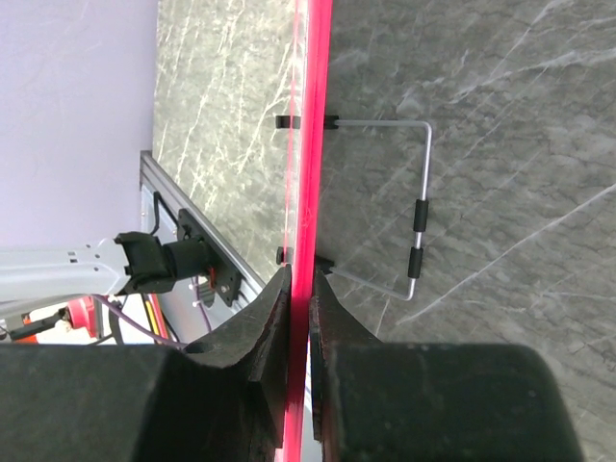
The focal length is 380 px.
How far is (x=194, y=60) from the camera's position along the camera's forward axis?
552 mm

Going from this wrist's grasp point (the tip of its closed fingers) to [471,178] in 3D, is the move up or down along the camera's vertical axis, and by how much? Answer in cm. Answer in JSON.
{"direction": "up", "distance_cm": 5.6}

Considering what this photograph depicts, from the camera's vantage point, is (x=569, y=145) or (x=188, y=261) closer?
(x=569, y=145)

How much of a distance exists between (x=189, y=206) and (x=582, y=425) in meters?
0.588

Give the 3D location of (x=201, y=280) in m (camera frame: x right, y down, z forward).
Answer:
(-0.198, 0.089, 0.655)

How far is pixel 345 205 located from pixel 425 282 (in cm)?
11.0

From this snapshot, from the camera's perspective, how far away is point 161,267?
0.531 metres

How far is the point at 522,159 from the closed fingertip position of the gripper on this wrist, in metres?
0.187

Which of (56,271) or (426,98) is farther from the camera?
(56,271)

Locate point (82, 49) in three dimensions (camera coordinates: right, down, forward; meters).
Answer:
(-0.383, -0.294, 0.613)

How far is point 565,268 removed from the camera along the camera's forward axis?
0.796 ft

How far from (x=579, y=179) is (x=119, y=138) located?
752 millimetres

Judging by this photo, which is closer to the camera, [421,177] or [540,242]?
[540,242]

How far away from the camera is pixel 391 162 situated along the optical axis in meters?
0.329

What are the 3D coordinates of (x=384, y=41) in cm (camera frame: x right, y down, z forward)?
(5.7, -15.6, 31.3)

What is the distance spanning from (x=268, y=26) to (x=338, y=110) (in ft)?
0.475

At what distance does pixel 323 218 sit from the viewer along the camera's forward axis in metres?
0.405

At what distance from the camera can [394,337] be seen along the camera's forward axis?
362mm

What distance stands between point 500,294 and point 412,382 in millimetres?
280

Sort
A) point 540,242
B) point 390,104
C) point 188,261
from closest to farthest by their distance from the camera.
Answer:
point 540,242 → point 390,104 → point 188,261

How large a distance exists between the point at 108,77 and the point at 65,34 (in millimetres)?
84

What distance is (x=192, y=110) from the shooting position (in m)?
0.585

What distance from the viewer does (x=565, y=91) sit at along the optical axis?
22.6 centimetres

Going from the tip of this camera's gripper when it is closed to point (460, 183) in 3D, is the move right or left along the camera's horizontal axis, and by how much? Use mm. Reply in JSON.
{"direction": "right", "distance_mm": 115}

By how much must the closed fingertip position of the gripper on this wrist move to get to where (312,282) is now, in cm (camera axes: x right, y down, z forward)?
(0.4, -0.2, -3.2)

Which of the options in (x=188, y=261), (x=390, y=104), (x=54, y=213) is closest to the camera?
(x=390, y=104)

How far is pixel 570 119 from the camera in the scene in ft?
0.745
